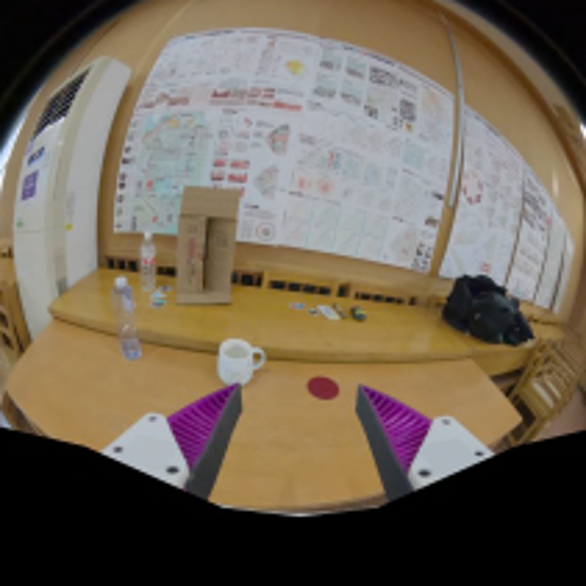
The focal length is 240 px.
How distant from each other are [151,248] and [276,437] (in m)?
0.772

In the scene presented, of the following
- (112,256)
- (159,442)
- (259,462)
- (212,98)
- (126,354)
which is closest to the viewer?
(159,442)

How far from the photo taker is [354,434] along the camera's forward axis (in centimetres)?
48.8

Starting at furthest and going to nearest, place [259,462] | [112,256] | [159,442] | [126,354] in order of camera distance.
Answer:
[112,256] > [126,354] > [259,462] > [159,442]

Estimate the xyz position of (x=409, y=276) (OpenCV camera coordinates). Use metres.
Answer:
(0.631, -0.092, 1.210)

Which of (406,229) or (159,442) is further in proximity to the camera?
(406,229)

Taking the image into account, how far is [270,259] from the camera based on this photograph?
43.30 inches

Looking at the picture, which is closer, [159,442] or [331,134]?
[159,442]

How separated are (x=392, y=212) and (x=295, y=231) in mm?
482

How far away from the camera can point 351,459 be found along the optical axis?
0.420 metres

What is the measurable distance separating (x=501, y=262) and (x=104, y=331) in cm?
227.2

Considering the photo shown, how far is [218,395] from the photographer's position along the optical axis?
5.14 inches

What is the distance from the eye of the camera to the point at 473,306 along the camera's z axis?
3.012 ft

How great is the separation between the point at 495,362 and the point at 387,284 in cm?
80.7

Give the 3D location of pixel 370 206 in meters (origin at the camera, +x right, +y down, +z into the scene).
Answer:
(0.357, -0.400, 1.036)

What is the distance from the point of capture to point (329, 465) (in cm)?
40.3

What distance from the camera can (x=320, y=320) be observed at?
0.897m

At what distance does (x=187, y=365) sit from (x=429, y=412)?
2.319 ft

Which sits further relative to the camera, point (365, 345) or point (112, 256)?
point (112, 256)

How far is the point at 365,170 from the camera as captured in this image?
0.966 metres

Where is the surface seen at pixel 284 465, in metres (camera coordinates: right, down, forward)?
(-0.019, 0.341, 0.392)

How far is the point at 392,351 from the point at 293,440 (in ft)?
1.588

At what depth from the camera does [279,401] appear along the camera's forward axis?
56.0 cm
